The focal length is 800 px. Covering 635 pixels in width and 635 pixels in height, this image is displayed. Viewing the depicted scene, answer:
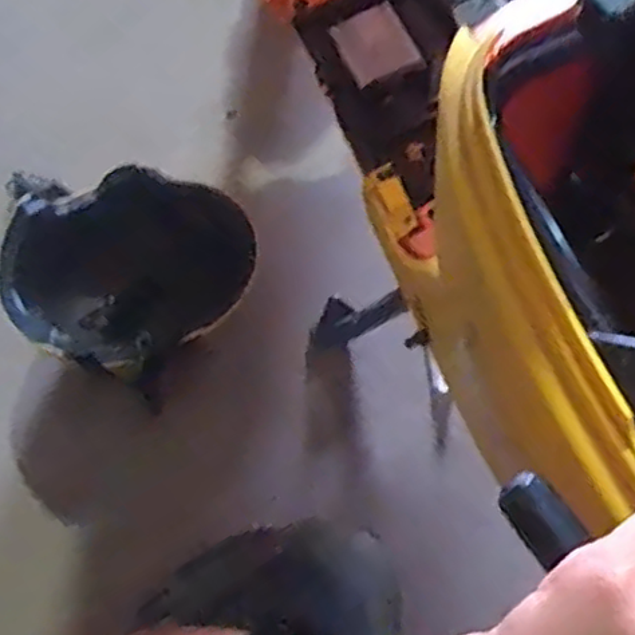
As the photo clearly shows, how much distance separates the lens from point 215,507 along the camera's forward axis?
895 millimetres

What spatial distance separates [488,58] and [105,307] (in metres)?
0.65

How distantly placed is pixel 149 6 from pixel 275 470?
702 millimetres

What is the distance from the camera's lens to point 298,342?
0.89 metres

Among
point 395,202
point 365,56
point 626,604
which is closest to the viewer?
point 626,604

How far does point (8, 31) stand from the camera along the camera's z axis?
1.14 m

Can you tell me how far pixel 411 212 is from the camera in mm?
688

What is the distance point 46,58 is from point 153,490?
2.132ft

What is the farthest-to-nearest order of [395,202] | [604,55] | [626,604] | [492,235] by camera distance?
1. [395,202]
2. [604,55]
3. [492,235]
4. [626,604]

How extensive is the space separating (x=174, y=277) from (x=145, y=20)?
0.45 m

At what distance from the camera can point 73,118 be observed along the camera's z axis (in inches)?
46.05

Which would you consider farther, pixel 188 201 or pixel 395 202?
pixel 188 201

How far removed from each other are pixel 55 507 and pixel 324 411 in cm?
32.3

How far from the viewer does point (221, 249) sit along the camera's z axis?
0.93 metres

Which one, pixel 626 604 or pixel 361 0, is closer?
pixel 626 604

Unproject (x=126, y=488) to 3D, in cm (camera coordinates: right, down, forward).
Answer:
(-21.5, 19.2, 90.5)

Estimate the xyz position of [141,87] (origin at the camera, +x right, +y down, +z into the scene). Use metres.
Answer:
(-0.257, -0.336, 1.164)

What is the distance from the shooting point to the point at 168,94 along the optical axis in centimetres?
117.8

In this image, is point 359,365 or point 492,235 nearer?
point 492,235

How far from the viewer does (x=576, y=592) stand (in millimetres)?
217

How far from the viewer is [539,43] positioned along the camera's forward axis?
14.25 inches

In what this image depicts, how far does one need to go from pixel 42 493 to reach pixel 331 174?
0.50 m

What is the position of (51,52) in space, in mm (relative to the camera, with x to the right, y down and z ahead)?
(-381, -380, 1146)
